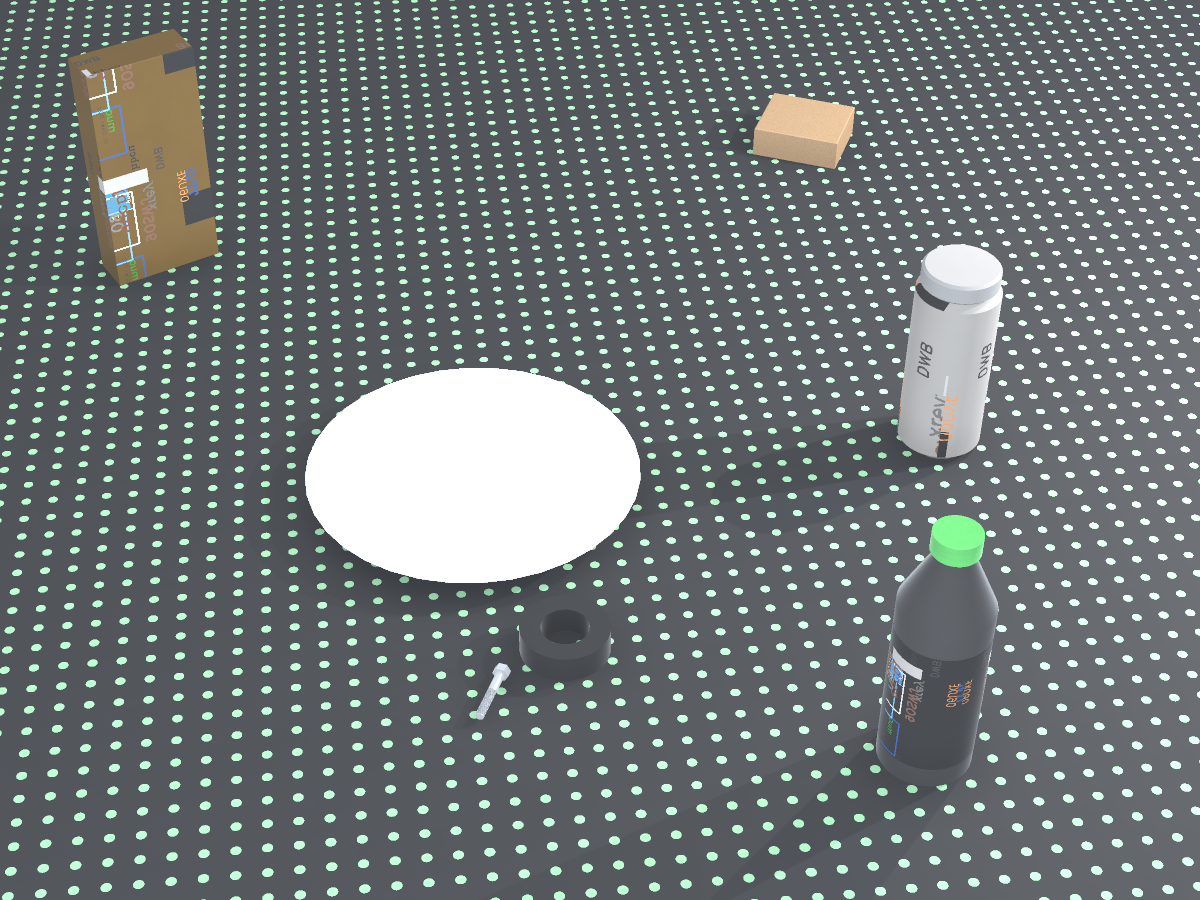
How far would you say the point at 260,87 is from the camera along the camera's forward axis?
192.3 centimetres

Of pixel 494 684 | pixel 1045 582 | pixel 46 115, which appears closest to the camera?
pixel 494 684

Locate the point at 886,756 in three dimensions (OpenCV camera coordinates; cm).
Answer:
(17.6, 18.8, 128.0)

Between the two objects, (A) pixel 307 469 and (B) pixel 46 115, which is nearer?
(A) pixel 307 469

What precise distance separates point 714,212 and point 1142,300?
14.18 inches

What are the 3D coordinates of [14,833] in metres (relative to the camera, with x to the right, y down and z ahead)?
(-0.347, 0.228, 1.239)

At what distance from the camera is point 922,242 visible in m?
1.737

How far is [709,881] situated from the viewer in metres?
1.217

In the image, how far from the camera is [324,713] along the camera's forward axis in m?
1.316

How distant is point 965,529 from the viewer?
46.65 inches

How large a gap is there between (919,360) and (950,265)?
2.87 inches

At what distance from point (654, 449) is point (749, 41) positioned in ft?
2.055

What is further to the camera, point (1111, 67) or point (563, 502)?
point (1111, 67)

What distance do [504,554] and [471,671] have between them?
10.4 centimetres

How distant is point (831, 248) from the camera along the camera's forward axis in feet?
5.670

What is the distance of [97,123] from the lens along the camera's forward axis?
1.582 metres

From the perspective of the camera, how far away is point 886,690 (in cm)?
125.7
